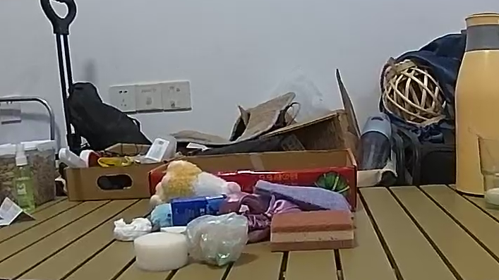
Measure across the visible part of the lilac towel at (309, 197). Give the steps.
True size ≈ 13.1 cm
Opposite edges: (255, 191), (349, 203)
Size in the image = sqrt((349 - 255)^2 + (203 - 191)^2) = 95 px
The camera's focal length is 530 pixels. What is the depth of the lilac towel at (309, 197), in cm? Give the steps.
Depth = focal length * true size / size in the image = 530 * 13.1 / 95 = 73.1 cm
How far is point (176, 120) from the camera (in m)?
1.627
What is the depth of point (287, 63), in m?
1.542
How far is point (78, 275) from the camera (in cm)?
56.8
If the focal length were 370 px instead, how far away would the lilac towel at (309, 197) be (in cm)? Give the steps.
Depth = focal length * true size / size in the image = 370 * 13.1 / 95 = 51.0 cm
